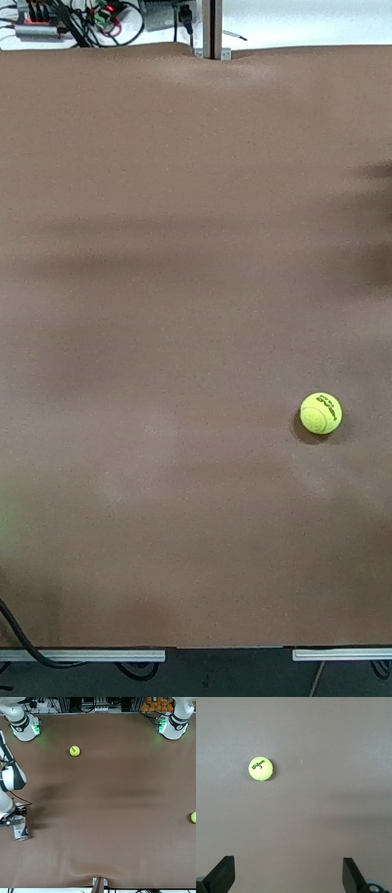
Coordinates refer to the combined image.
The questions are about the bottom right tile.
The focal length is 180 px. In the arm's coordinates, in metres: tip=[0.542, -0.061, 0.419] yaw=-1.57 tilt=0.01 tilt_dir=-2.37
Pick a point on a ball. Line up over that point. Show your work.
Ball: at (260, 768)
Where the gripper would land: (296, 805)
Error right in the picture ≈ -0.096 m
Error up in the picture ≈ 0.113 m
Picture right, in the arm's axes = (cos(yaw), sin(yaw)) = (cos(-1.57), sin(-1.57)) = (0.001, -1.000)
Picture up, in the arm's axes = (-sin(yaw), cos(yaw)) = (1.000, 0.001)
Move = error right × picture right + error up × picture up = -0.096 × (0.001, -1.000) + 0.113 × (1.000, 0.001) = (0.113, 0.096) m
Goal = tip + move = (0.542, -0.061) + (0.113, 0.096) = (0.655, 0.035) m
Length of the move = √(0.113² + 0.096²) = 0.148 m
Lined up already (within 0.02 m)? 0.148 ≥ 0.02, so no
